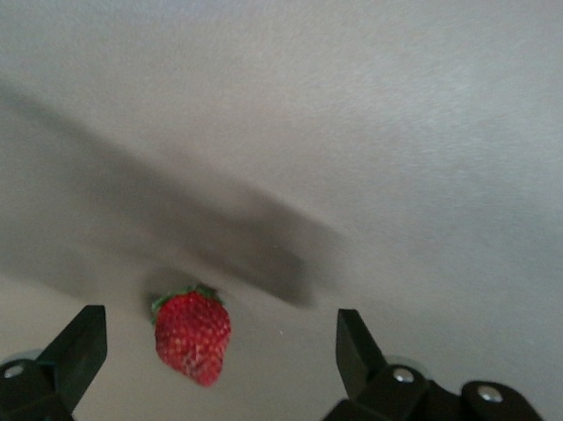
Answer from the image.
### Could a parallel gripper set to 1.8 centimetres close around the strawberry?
No

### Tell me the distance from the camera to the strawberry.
About 15.4 centimetres.

